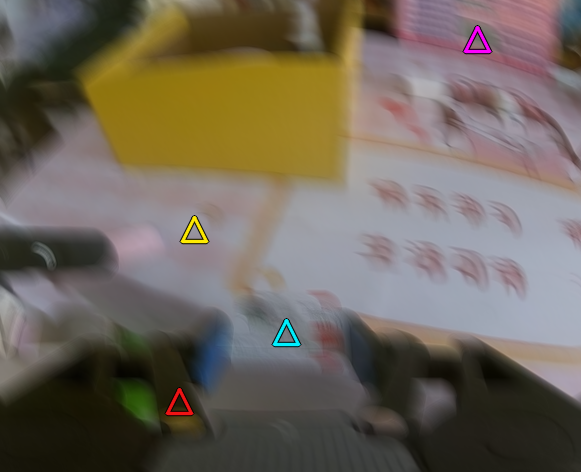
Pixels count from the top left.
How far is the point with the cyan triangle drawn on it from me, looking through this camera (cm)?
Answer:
13.9 cm
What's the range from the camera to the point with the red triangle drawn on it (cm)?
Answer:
6.3 cm
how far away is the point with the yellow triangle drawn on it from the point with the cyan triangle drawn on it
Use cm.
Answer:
17.1 cm
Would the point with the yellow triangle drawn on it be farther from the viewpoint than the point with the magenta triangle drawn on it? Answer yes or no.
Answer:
No
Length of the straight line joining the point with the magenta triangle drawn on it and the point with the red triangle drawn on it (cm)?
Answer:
68.1 cm
